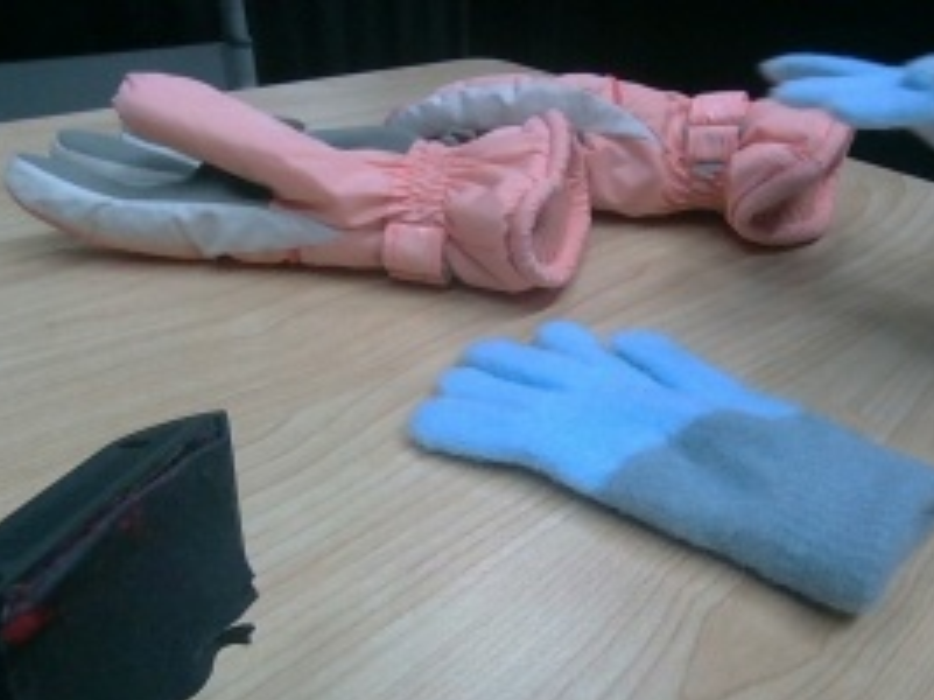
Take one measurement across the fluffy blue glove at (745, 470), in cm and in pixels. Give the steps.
True size ≈ 13.3 cm
Edge pixels: (462, 359), (921, 540)
Size in the image = √((921 - 462)² + (540 - 359)²) = 493 px
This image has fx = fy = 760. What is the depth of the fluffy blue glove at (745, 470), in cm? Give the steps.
Distance from the camera = focal length × true size / size in the image = 760 × 13.3 / 493 = 20.5 cm
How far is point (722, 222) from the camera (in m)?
0.350
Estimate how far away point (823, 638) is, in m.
0.161
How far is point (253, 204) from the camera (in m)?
0.268
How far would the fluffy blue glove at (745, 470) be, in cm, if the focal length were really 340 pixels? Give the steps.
Distance from the camera = focal length × true size / size in the image = 340 × 13.3 / 493 = 9.2 cm
